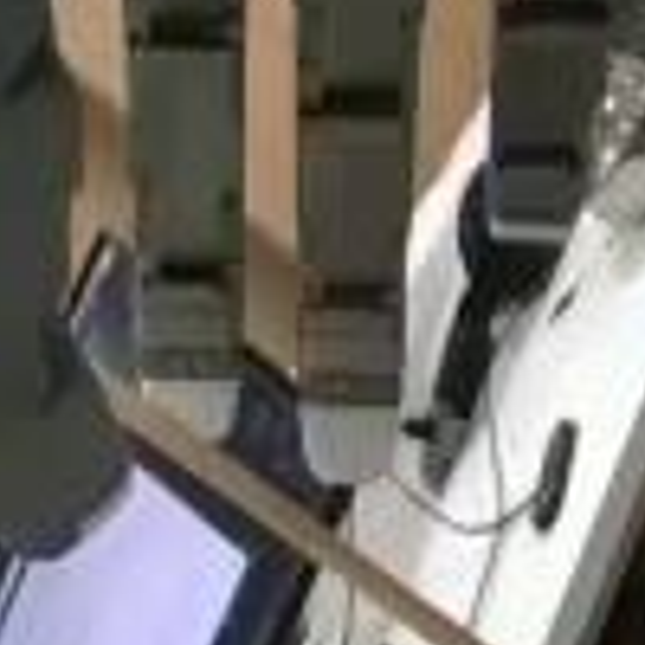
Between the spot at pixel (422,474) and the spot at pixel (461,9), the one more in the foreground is the spot at pixel (422,474).
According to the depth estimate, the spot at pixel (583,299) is 73.0 centimetres from the camera.
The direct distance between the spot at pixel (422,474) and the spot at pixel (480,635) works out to 35.1 centimetres.
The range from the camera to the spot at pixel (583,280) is 74.9 centimetres.
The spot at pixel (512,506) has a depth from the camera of 67.7 centimetres.
